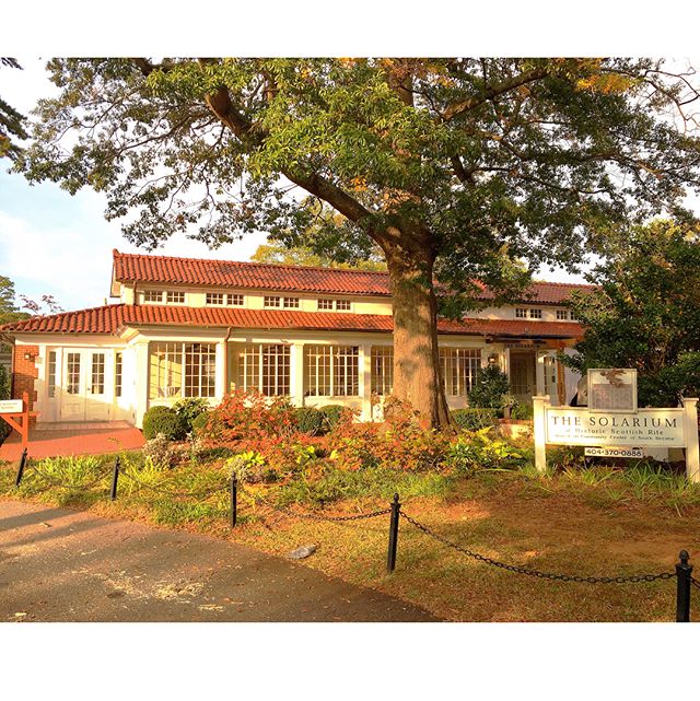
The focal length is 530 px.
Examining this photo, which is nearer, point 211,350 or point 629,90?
point 629,90

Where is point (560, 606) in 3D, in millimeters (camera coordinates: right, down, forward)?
(1607, 1953, 4023)

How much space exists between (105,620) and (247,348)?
568 inches

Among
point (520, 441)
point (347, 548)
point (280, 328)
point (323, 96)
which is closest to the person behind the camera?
point (347, 548)

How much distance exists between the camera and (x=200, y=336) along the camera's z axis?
617 inches

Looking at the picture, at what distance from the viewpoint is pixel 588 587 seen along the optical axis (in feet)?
14.2

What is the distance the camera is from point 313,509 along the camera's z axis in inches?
269

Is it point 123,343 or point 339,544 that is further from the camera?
point 123,343

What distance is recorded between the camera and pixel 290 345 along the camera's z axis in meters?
17.0

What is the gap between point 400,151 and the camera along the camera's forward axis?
8203 mm

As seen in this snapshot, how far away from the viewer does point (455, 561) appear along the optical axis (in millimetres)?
4945

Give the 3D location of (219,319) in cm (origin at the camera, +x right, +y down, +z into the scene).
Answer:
(-400, -94, 1616)

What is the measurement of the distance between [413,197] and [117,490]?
284 inches

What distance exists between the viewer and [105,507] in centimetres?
732

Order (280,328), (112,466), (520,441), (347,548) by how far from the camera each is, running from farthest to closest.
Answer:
(280,328) > (520,441) > (112,466) > (347,548)

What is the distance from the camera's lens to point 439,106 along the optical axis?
38.5 feet

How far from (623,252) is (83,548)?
9.52 metres

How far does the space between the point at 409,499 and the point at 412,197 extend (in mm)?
5650

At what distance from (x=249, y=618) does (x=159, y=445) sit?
20.1ft

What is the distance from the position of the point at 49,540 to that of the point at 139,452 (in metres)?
4.57

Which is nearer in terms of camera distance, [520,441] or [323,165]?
[323,165]

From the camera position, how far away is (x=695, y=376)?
7.82 metres

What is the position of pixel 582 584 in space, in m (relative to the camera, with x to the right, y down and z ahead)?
(1.95, 1.96, 4.41)
